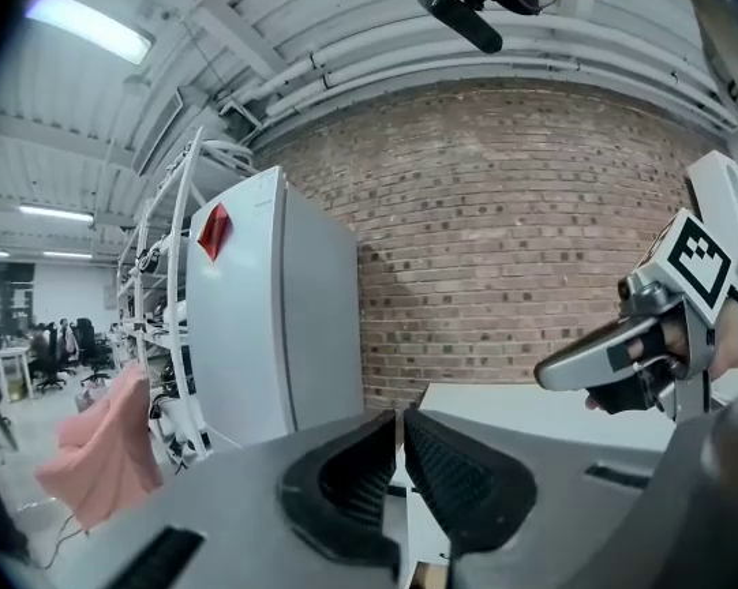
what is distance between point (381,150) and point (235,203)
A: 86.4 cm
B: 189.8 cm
A: 86.4 cm
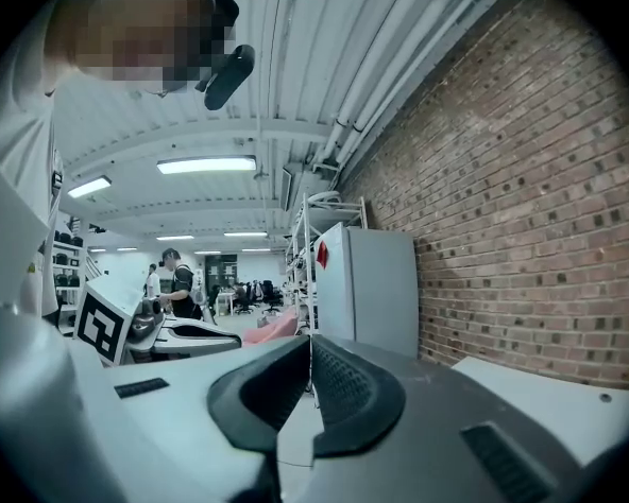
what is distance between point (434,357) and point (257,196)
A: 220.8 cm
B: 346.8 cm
B: 346.8 cm
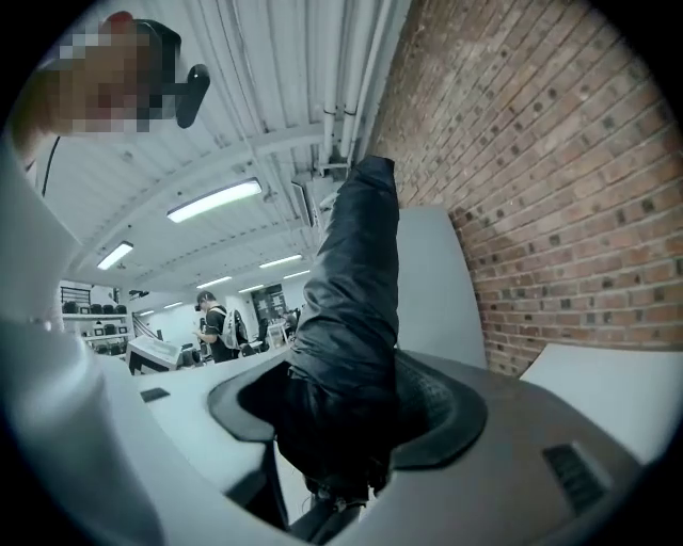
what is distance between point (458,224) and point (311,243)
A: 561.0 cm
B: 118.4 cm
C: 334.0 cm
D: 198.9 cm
C: 334.0 cm
